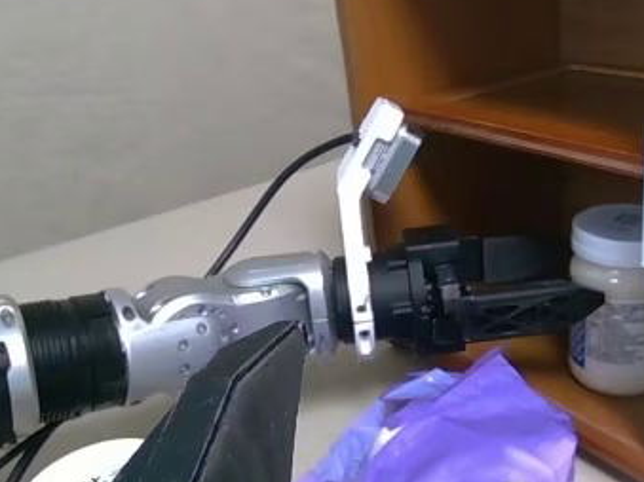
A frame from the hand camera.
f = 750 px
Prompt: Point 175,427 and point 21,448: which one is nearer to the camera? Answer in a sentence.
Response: Checking point 175,427 against point 21,448, the one with less depth is point 175,427.

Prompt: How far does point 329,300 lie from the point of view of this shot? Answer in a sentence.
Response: Point 329,300 sits 37.8 centimeters from the camera.

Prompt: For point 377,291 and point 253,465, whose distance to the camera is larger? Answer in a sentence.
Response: Of the pair point 377,291 and point 253,465, the one farther out is point 377,291.

